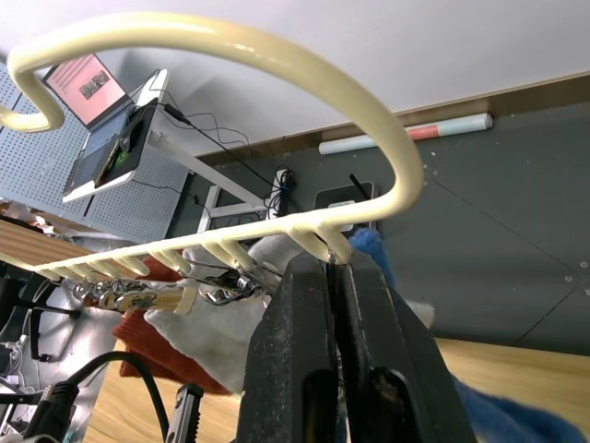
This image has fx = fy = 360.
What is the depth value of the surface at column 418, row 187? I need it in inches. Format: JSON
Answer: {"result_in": 2.8}
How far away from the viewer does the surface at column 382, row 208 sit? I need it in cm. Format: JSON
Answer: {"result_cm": 7.5}
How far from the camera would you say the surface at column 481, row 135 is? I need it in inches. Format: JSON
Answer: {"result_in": 42.7}
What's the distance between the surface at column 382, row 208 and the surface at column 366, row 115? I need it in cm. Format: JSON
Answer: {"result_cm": 2.1}
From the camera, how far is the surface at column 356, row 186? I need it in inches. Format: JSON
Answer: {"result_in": 45.8}
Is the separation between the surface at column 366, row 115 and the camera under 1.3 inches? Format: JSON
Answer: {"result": false}
